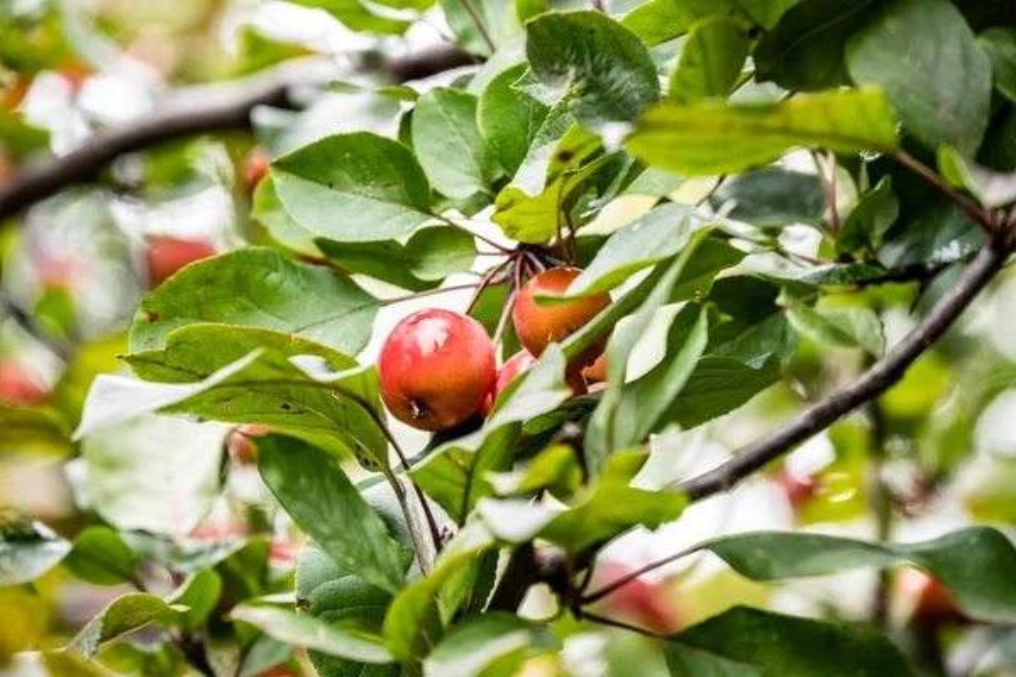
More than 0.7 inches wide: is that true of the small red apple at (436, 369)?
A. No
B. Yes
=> B. Yes
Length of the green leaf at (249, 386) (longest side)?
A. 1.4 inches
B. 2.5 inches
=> B. 2.5 inches
